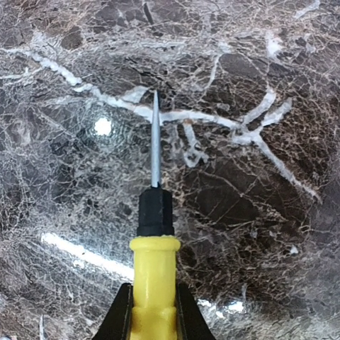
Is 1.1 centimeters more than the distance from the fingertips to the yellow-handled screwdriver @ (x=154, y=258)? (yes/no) no
